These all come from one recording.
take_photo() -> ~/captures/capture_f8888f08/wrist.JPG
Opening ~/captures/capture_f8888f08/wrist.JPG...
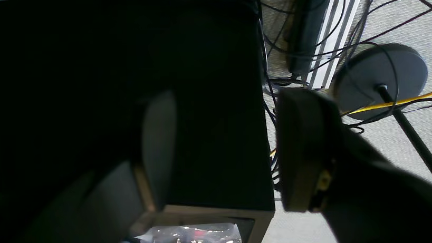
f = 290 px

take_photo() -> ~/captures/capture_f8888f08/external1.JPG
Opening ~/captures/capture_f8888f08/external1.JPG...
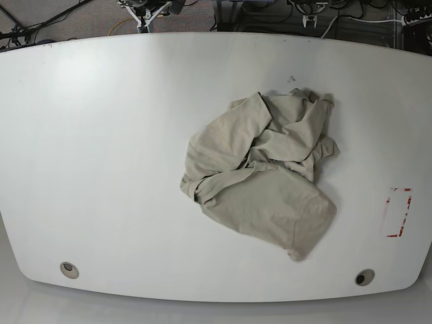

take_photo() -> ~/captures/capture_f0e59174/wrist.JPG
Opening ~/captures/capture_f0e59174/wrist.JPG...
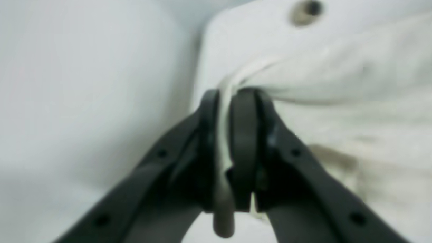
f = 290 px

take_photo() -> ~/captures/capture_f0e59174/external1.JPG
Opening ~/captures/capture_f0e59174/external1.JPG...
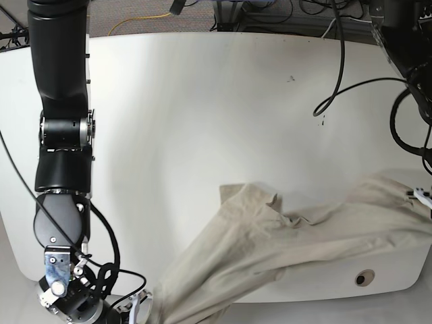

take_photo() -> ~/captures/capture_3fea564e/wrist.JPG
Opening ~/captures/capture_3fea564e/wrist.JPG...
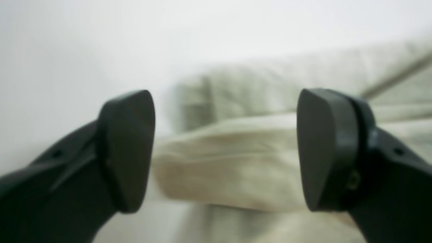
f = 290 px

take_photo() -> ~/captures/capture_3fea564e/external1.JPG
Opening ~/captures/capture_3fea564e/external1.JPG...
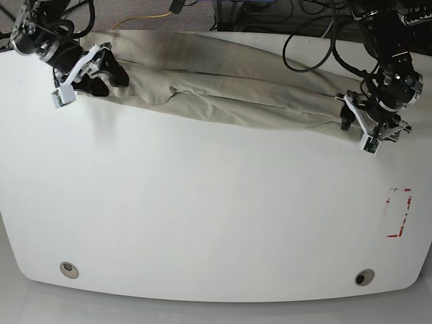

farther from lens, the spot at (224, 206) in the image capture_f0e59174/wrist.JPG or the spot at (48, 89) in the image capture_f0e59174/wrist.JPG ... The spot at (48, 89) in the image capture_f0e59174/wrist.JPG.
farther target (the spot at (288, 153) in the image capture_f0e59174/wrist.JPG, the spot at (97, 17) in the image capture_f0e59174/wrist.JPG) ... The spot at (97, 17) in the image capture_f0e59174/wrist.JPG.
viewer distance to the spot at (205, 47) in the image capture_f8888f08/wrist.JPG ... 427 millimeters.
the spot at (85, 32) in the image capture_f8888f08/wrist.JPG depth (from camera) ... 436 millimeters.
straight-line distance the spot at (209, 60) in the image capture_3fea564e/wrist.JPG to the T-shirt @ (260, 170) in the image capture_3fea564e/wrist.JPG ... 88 millimeters.
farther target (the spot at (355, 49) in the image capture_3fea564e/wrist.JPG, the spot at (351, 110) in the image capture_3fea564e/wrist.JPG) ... The spot at (355, 49) in the image capture_3fea564e/wrist.JPG.
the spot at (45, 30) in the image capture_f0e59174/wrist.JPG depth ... 396 millimeters.
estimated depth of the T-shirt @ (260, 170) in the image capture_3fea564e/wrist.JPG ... 197 millimeters.
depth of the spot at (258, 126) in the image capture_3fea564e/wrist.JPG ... 194 millimeters.
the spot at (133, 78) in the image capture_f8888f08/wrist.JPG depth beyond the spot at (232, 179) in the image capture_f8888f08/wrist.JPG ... 101 millimeters.
